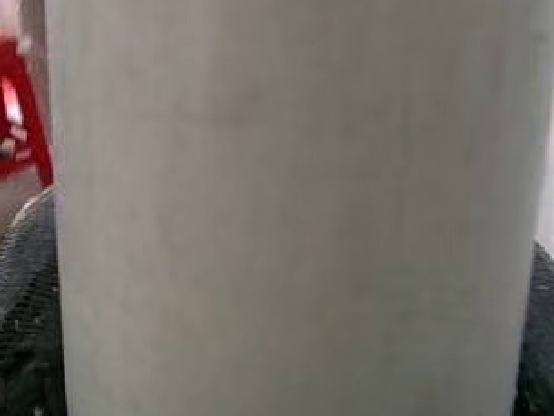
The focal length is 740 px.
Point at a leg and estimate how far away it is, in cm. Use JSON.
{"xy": [318, 97], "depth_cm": 4.9}
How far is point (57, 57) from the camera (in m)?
0.057
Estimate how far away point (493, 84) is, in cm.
5.1
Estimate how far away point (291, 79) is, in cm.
4.9
